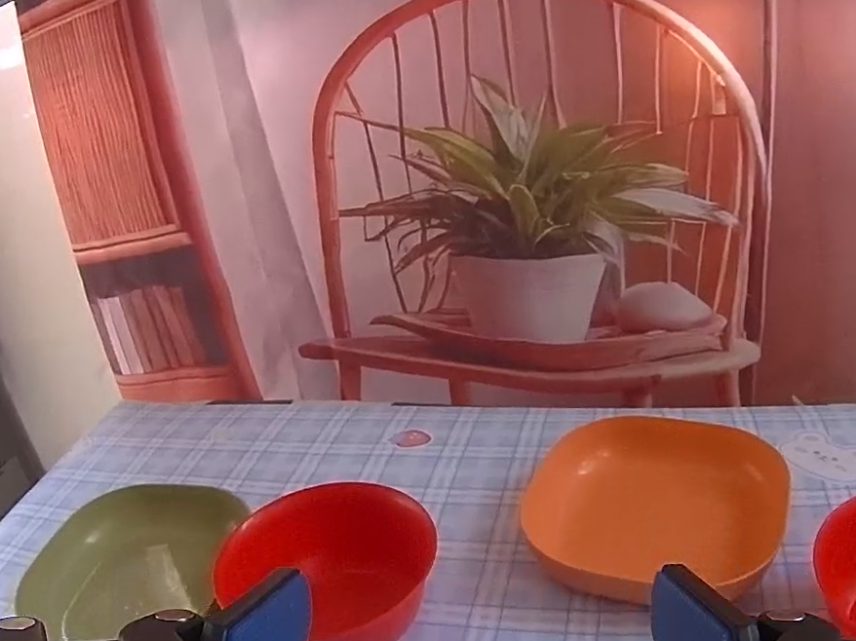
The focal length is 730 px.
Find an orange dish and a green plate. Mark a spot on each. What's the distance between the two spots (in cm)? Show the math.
Orange dish: pixel (629, 498), depth ≈ 43.2 cm
Green plate: pixel (131, 554), depth ≈ 43.9 cm
Gap in the image plane ≈ 32.5 cm
Depth gap = 43.9 − 43.2 = 0.7 cm
Distance = √(gap in the image plane² + depth gap²) = √(32.5² + 0.7²) = 32.5 cm
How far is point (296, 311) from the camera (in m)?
0.75
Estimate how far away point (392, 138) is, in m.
0.61
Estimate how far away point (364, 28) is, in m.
0.56
